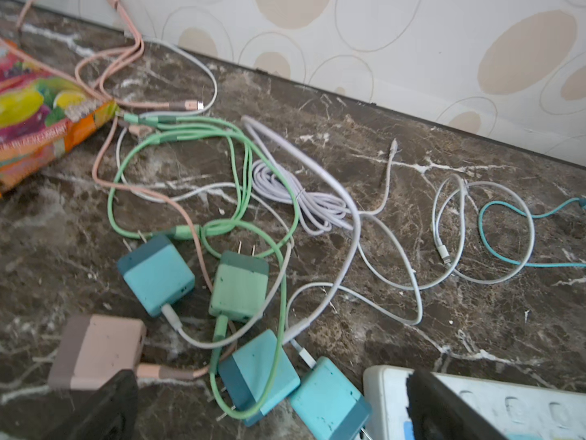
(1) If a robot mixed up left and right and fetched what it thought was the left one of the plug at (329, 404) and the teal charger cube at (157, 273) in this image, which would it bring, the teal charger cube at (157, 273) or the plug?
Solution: The plug.
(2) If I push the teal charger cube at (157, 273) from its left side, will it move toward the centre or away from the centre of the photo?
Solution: Toward the centre.
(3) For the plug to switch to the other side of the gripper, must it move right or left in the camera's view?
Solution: Left.
